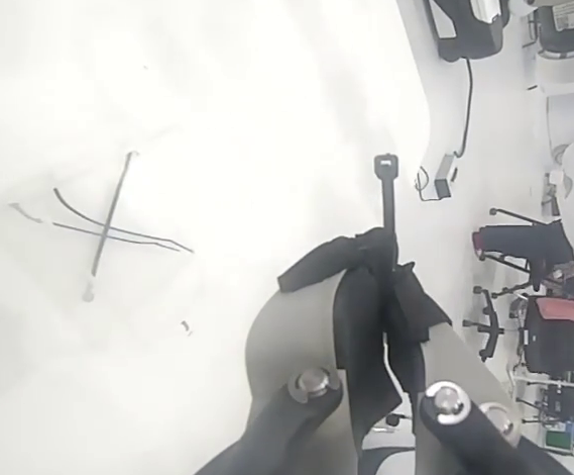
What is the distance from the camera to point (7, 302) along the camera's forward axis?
25.9 centimetres

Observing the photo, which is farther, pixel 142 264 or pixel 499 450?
pixel 142 264

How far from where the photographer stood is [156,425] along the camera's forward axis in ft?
1.03

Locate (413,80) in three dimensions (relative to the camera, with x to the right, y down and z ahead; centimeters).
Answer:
(19.2, -22.6, 65.9)

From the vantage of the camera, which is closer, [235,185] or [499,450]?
[499,450]

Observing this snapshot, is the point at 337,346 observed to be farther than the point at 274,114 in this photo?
No

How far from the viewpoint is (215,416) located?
351 mm

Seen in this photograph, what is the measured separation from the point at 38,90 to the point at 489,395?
0.909 ft

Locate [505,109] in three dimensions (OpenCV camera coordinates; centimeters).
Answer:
(196.2, -112.8, 377.7)

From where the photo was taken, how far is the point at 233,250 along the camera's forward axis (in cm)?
37.6

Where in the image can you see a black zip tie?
[386, 201]

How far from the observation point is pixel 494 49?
2.38 metres

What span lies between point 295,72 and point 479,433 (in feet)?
1.38

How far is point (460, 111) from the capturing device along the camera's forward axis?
2887mm

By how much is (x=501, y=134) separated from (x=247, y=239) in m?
3.91

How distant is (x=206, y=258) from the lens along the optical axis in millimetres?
356

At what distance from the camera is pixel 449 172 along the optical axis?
2.62 m

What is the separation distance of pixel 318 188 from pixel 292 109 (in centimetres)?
7.8
